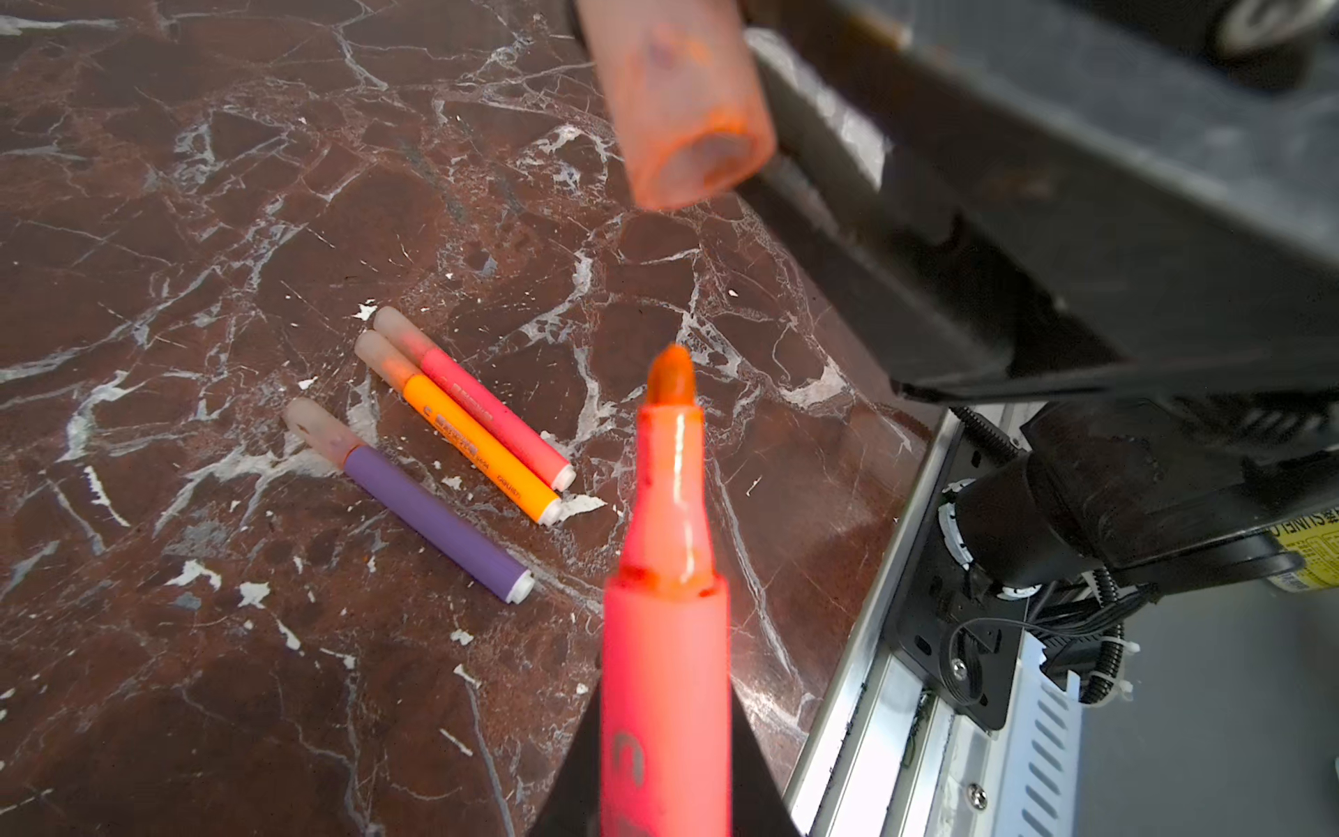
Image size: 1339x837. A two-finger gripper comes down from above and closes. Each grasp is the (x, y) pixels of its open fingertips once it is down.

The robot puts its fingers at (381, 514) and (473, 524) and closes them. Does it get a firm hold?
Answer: No

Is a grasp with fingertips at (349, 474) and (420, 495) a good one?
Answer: No

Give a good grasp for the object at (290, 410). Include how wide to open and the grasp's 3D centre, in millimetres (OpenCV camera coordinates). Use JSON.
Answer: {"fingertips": [[375, 538], [441, 474]], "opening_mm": 37, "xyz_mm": [-119, 39, 217]}

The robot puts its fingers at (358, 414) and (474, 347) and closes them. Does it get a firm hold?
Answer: Yes

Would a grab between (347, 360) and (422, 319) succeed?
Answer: No

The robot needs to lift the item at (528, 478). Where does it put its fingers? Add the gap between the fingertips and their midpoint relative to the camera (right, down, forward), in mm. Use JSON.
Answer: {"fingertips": [[423, 452], [504, 389]], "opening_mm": 52, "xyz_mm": [-105, 1, 246]}

